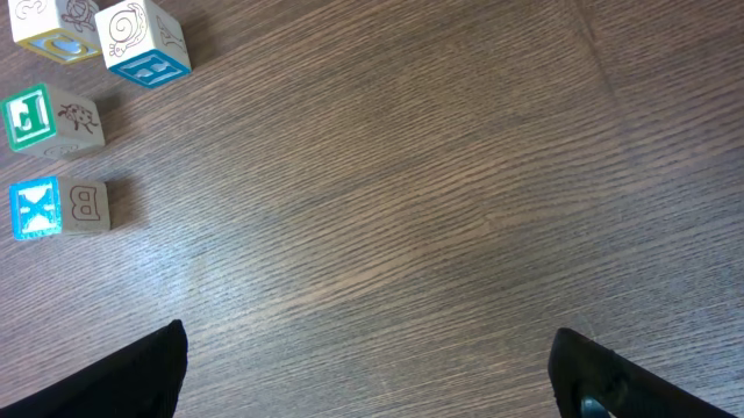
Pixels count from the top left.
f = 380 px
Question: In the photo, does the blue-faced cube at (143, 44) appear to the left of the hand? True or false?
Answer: True.

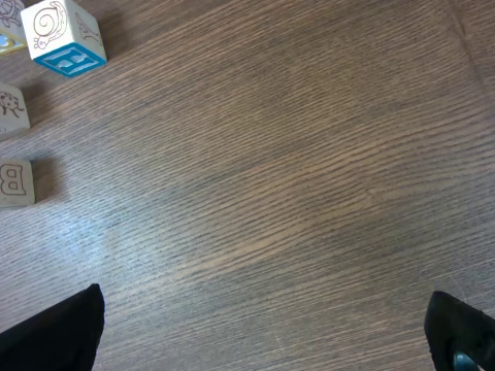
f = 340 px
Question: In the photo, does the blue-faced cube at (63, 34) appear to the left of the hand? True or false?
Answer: True.

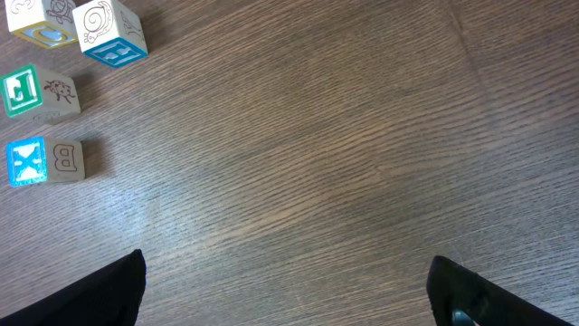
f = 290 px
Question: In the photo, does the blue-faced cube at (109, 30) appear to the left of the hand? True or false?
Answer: True.

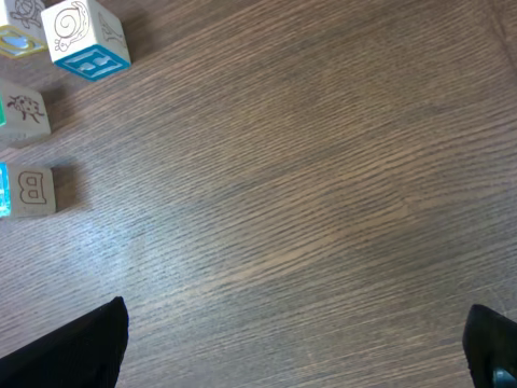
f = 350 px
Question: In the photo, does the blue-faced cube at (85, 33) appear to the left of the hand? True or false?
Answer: True.

